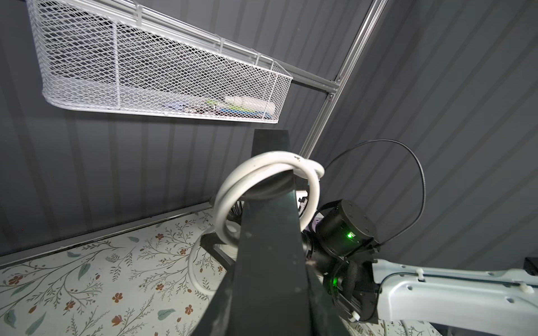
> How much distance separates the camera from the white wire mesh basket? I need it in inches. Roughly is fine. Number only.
9
